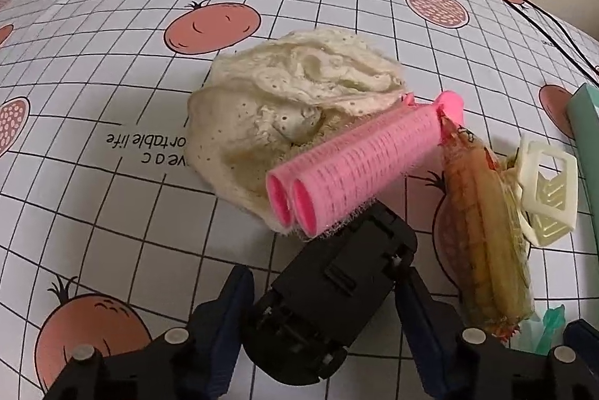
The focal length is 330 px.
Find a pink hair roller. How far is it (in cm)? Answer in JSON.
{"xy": [324, 183], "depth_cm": 9.2}
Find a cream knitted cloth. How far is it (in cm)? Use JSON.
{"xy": [271, 100], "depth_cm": 12.9}
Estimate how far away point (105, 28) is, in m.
0.19
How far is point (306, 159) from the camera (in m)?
0.10
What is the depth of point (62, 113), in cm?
15.3
